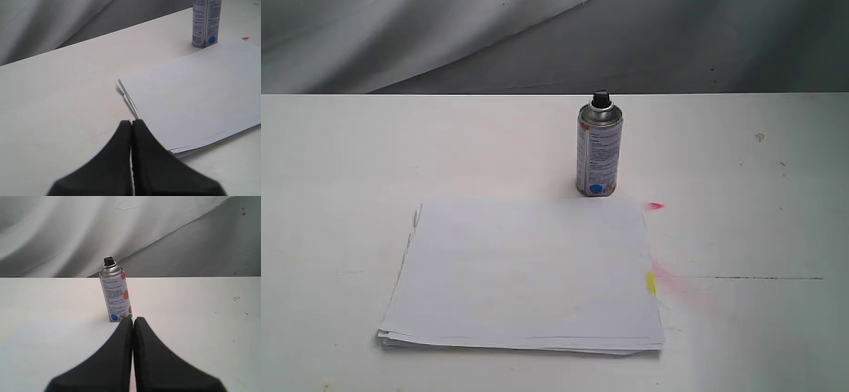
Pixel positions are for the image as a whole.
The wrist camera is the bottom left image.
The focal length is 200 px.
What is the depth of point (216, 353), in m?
0.373
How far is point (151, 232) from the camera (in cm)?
90.5
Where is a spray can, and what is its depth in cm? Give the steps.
Pixel: (115, 296)
Edge pixels: (102, 291), (127, 287)
Size in pixels = √((127 - 102)² + (291 - 287)²) = 25 px
True size ≈ 5.8 cm
Depth = focal length × true size / size in pixels = 200 × 5.8 / 25 = 46.4 cm
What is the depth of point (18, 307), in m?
0.673
